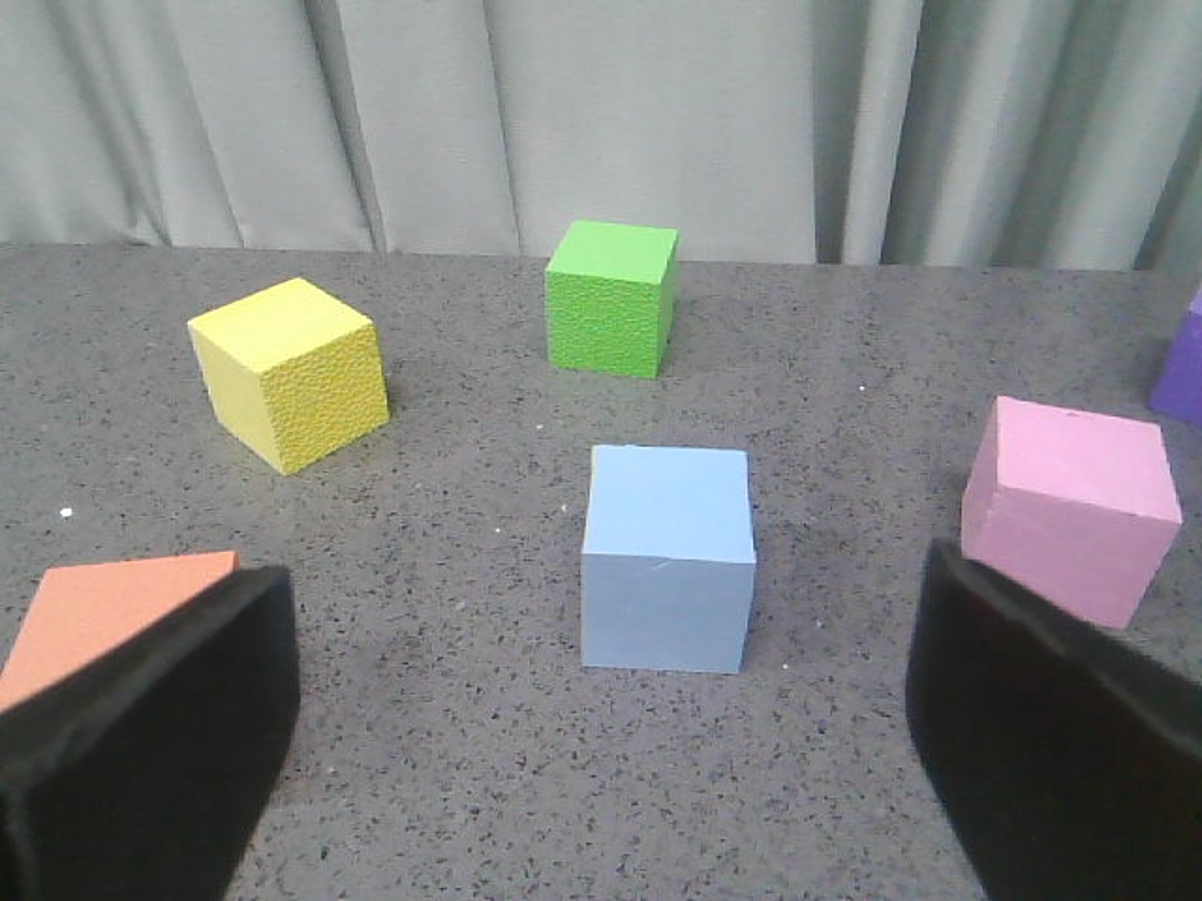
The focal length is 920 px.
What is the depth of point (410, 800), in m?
0.31
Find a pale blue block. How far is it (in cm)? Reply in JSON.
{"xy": [669, 549], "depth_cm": 31.5}
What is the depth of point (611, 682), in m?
0.34
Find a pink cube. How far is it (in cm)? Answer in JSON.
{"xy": [1071, 511], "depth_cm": 34.0}
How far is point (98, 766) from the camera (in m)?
0.07
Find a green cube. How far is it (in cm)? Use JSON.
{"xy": [611, 273], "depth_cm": 46.9}
